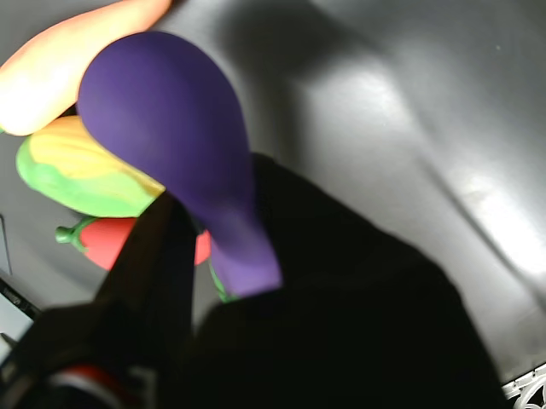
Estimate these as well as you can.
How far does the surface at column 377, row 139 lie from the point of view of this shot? approx. 0.155 metres
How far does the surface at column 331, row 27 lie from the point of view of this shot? approx. 0.128 metres
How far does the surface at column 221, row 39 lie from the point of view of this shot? approx. 0.141 metres
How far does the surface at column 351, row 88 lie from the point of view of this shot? approx. 0.143 metres
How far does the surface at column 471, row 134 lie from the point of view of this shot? approx. 0.139 metres
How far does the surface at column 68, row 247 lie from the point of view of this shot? approx. 0.294 metres
